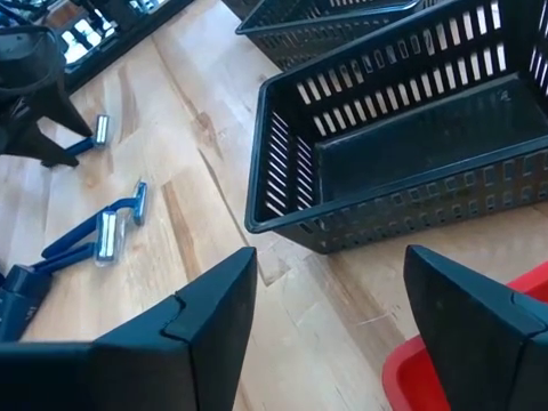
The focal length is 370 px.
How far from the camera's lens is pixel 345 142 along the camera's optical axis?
23.9 cm

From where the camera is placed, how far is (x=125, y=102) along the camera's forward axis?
0.496 m

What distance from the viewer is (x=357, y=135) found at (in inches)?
9.28

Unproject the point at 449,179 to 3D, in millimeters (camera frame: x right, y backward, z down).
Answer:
(65, -133, -10)

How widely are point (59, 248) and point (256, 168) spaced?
24.3 centimetres

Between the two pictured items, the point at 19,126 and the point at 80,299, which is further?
the point at 19,126

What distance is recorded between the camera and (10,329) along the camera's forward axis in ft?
0.954

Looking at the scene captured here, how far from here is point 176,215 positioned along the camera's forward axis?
0.956ft

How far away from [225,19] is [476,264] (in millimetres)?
459

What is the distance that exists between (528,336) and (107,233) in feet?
0.950

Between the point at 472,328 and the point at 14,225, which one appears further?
the point at 14,225

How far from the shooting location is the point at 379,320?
16.6 cm

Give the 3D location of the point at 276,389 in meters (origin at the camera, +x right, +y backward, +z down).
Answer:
(0.002, -0.172, 0.085)

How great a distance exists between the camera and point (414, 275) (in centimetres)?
10.6

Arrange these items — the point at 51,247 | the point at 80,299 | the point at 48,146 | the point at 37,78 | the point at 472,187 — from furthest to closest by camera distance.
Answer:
the point at 48,146, the point at 37,78, the point at 51,247, the point at 80,299, the point at 472,187

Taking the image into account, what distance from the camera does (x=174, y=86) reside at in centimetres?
44.7

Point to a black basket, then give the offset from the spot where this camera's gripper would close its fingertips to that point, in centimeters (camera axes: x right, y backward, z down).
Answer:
(441, 136), offset (7.6, -9.5, -5.7)

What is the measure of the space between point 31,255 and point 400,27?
1.229ft
